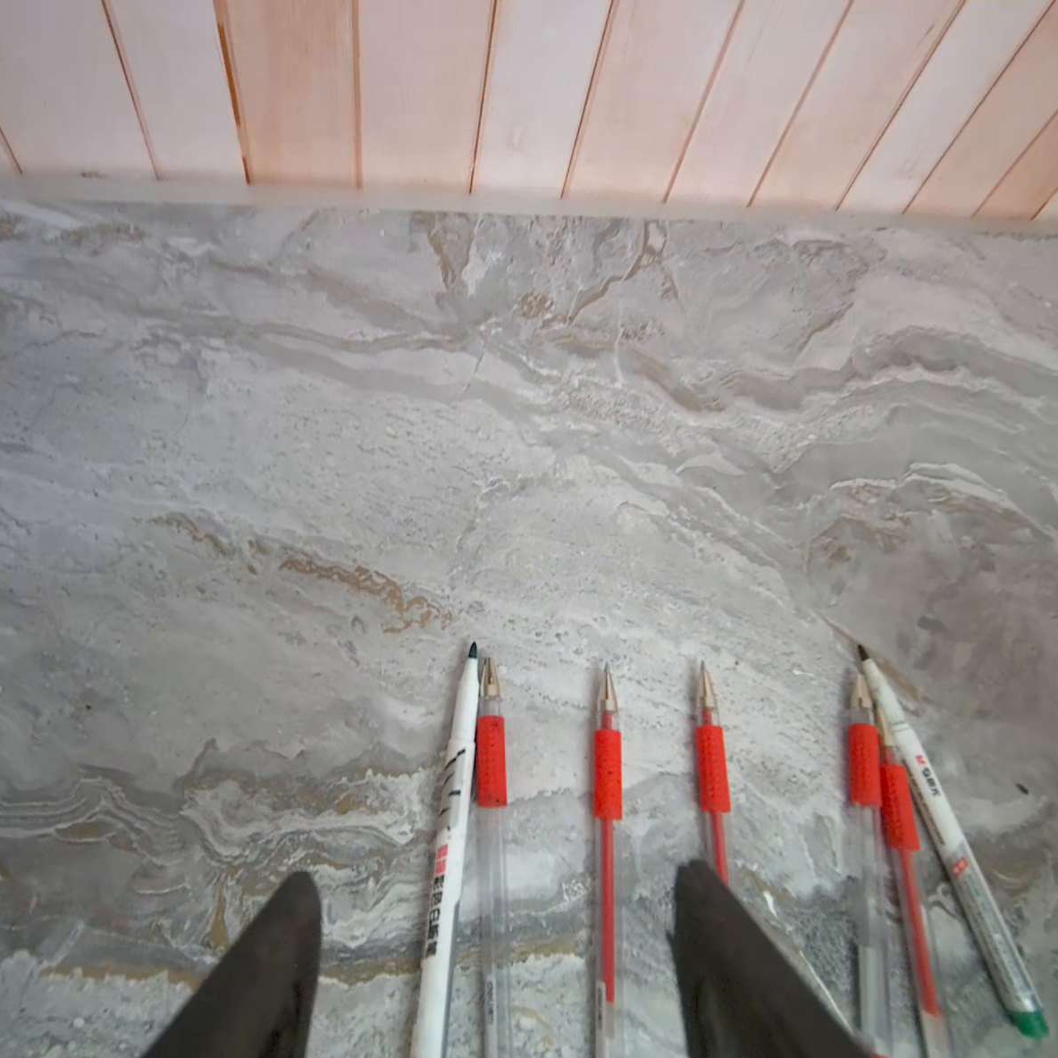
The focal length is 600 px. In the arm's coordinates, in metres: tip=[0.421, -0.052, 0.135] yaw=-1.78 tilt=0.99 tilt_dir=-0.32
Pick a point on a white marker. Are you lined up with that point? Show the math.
White marker: at (462, 743)
Where the gripper would land if it went straight down: (440, 898)
Offset right in the image: about 0.006 m
Offset up in the image: about 0.046 m
Image right, in the arm's axes = (cos(yaw), sin(yaw)) = (cos(-1.78), sin(-1.78)) = (-0.208, -0.978)
Image up, in the arm's axes = (-sin(yaw), cos(yaw)) = (0.978, -0.208)
Move = offset right * image right + offset up * image up = 0.006 * (-0.208, -0.978) + 0.046 * (0.978, -0.208) = (0.044, -0.015) m
New position = tip + move = (0.421, -0.052) + (0.044, -0.015) = (0.465, -0.067) m
Distance to move = sqrt(0.044^2 + (-0.015)^2) = 0.046 m
Lined up (within 0.02 m)? 0.046 >= 0.02, so no
